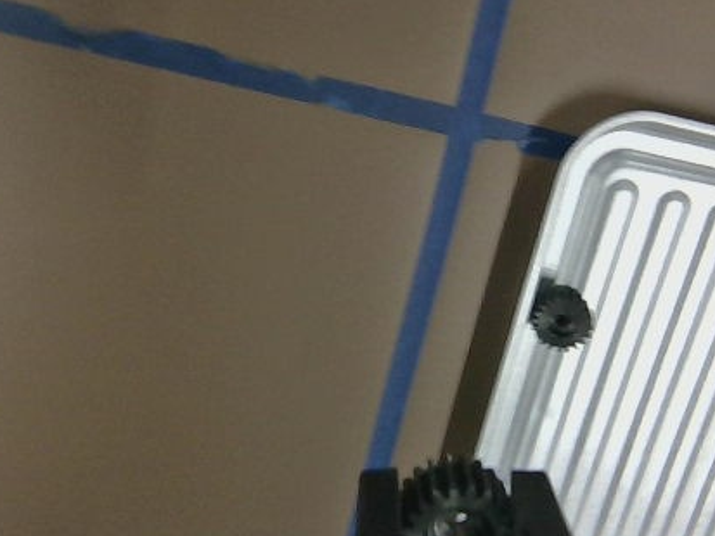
Along the camera's viewing axis, the spot at pixel column 165, row 486 is 12 inches out.
Of the spot at pixel column 132, row 9 and the spot at pixel column 648, row 488, the more distant from the viewpoint is the spot at pixel column 648, row 488.
In camera coordinates, the spot at pixel column 409, row 213 has a depth of 11 inches.
The distance between the lens and the spot at pixel column 537, row 154 is 11 inches.
